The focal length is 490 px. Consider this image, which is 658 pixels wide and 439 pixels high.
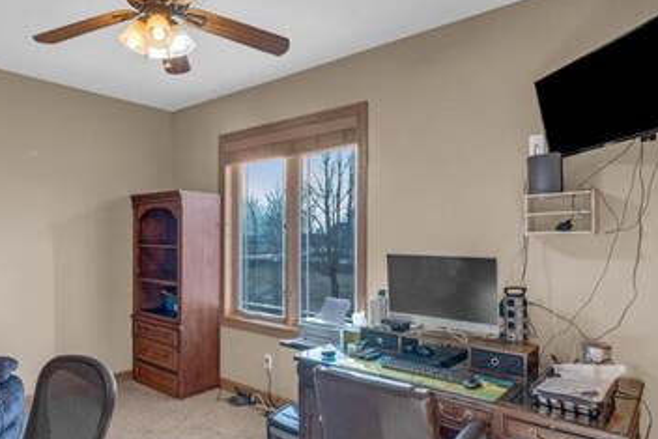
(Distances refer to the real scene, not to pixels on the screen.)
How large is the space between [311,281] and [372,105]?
55.7 inches

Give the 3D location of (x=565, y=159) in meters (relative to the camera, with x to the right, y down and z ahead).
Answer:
(1.19, -0.30, 2.68)

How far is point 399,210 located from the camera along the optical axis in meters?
3.30

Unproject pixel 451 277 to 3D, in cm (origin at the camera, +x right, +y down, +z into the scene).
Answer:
(66, 33, 281)

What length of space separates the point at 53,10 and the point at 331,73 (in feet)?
6.13

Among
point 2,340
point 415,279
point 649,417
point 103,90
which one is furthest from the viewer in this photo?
point 103,90

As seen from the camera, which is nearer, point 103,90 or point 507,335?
point 507,335

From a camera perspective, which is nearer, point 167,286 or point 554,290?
point 554,290

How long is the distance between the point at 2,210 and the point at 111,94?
1.40m

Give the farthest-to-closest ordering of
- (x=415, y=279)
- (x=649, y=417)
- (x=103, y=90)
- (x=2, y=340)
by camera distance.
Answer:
(x=103, y=90)
(x=2, y=340)
(x=415, y=279)
(x=649, y=417)

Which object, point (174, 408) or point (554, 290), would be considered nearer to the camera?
point (554, 290)

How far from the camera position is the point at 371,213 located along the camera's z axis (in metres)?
3.45

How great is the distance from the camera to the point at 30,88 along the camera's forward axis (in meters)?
3.79

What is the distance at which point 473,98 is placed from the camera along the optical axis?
3.00 meters

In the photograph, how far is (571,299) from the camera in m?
2.63

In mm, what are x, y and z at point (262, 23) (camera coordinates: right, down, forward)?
(-416, -1168, 2973)

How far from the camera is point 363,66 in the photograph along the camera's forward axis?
351 centimetres

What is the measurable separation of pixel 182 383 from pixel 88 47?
8.77ft

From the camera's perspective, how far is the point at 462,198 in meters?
3.02

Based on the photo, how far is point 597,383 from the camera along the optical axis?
2.11 meters

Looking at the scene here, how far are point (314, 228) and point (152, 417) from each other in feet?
6.28

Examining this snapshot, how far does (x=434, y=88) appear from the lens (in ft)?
10.4

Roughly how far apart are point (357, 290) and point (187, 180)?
7.18 ft
